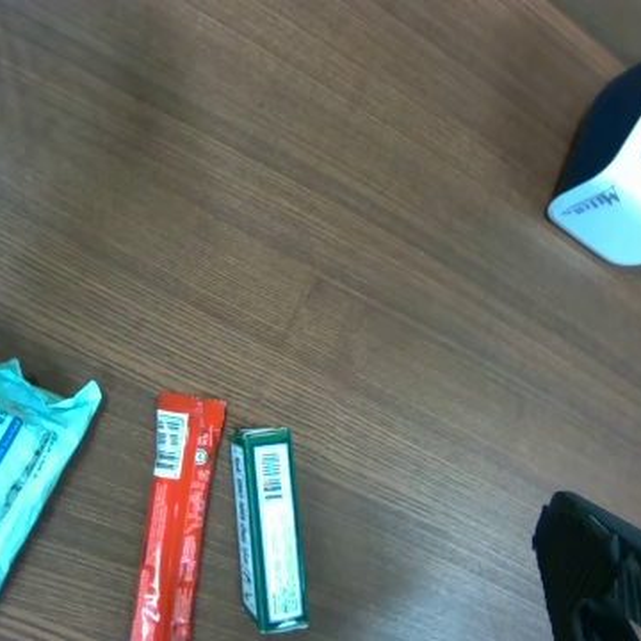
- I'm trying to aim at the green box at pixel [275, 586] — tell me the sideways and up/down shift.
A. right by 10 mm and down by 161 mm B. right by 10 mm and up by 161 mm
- A.
